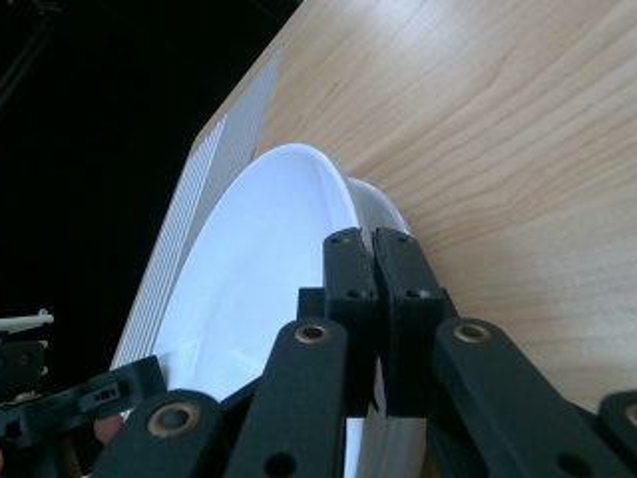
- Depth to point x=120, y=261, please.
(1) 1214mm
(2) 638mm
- (1) 1214mm
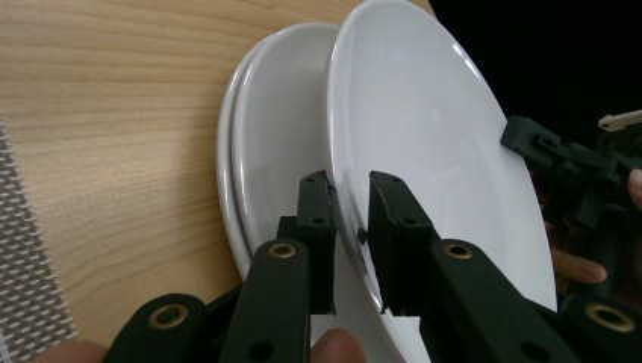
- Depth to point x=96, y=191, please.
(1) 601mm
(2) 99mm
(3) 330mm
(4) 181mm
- (2) 99mm
